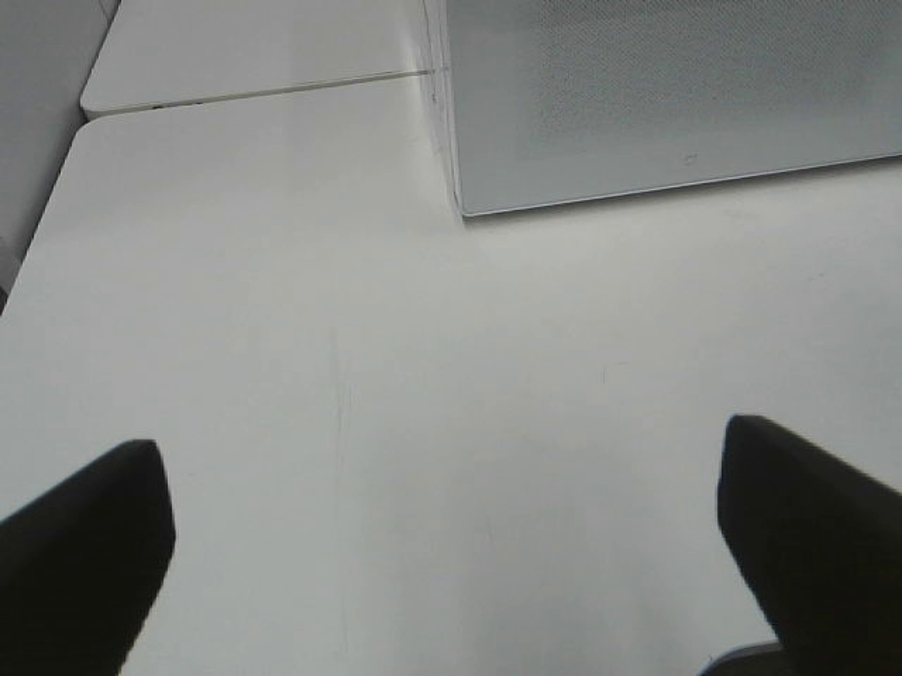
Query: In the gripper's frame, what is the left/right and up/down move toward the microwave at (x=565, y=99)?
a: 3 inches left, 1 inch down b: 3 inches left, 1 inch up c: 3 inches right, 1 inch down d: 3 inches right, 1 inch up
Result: d: 3 inches right, 1 inch up
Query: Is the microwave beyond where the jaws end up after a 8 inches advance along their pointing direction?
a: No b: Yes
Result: b: Yes
